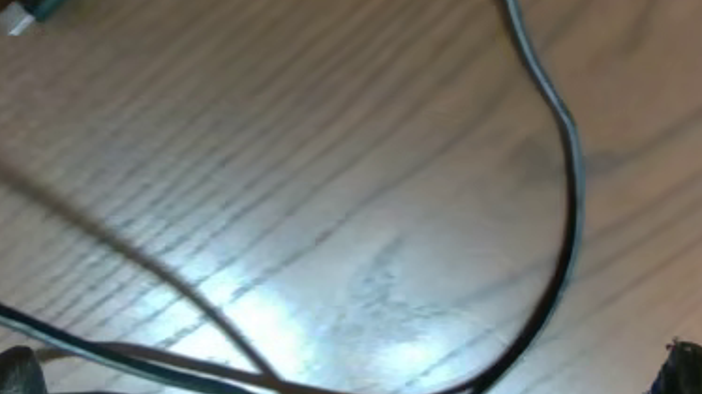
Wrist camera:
**Which sits further from the lens, the point at column 415, row 152 or the point at column 77, row 70? Reply in plain English.**
When the point at column 77, row 70 and the point at column 415, row 152 are compared by camera distance, the farther is the point at column 415, row 152.

**I need to know: is the point at column 72, row 107 nearer the camera than the point at column 263, row 229 is?**
Yes.

**If I drew a straight line from the point at column 263, row 229 to the point at column 415, row 152, how long would it be? Reply in plain English.**
Measured in 3D, the distance from the point at column 263, row 229 to the point at column 415, row 152 is 56 mm.

**So how far is the point at column 77, row 70 from the point at column 408, row 25? Reply in plain English.**
A string stretched from the point at column 77, row 70 to the point at column 408, row 25 would measure 98 mm.

**Could you work out the distance between the point at column 299, row 154 and the point at column 72, row 107? Reply in plain English.**
In the real scene, the point at column 299, row 154 and the point at column 72, row 107 are separated by 67 mm, point to point.

**Depth estimate for the point at column 269, row 96, please. Reply in plain English.**
As far as I can tell, the point at column 269, row 96 is 184 mm from the camera.

